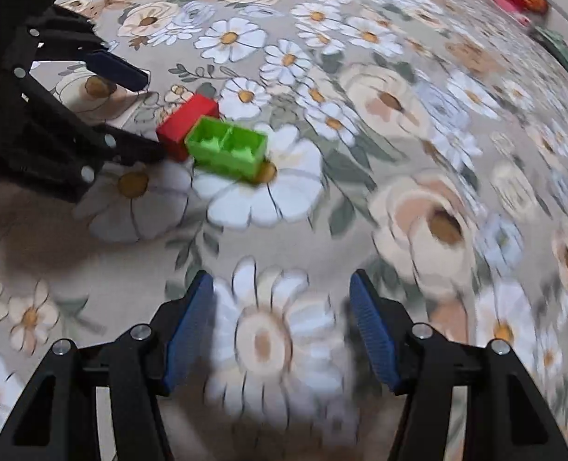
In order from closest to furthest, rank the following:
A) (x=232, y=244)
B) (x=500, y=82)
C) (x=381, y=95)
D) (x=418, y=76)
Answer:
1. (x=232, y=244)
2. (x=381, y=95)
3. (x=418, y=76)
4. (x=500, y=82)

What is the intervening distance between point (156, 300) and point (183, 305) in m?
0.043

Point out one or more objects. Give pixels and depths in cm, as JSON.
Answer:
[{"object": "red block", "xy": [186, 121], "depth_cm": 15.5}, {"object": "floral cloth", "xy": [398, 99], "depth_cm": 21.0}]

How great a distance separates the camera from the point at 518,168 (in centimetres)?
20.6

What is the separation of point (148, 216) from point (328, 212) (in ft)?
0.330

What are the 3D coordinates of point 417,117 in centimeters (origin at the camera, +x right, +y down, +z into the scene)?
(11.3, -9.3, 20.6)

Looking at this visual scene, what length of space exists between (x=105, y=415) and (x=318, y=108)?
228mm

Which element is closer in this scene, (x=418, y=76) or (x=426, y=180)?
(x=426, y=180)

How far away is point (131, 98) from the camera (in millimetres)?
176

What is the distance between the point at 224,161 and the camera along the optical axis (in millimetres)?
156

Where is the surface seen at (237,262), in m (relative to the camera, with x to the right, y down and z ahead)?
(-0.023, 0.016, 0.141)

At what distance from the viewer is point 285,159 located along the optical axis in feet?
0.554

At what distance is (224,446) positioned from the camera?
0.098 metres

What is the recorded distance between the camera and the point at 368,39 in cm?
24.4

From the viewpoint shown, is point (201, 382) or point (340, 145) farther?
point (340, 145)

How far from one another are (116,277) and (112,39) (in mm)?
247

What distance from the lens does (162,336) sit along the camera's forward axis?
0.075 metres

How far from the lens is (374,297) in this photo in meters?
0.096
